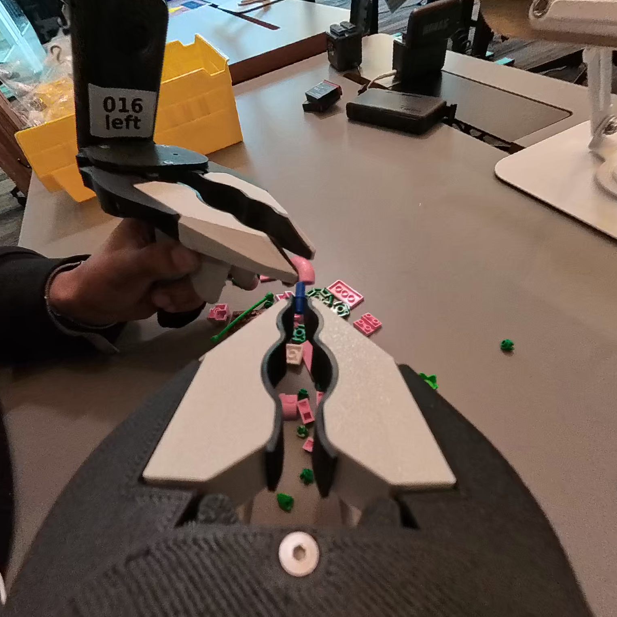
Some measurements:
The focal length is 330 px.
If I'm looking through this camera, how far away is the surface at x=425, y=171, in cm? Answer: 39.2cm.
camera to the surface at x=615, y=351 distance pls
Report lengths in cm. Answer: 22.1cm.
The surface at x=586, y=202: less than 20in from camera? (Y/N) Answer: Y.
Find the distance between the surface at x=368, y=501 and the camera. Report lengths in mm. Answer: 67mm.
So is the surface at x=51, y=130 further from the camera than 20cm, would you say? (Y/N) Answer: Y.
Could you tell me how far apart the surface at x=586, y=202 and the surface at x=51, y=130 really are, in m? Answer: 0.593m.
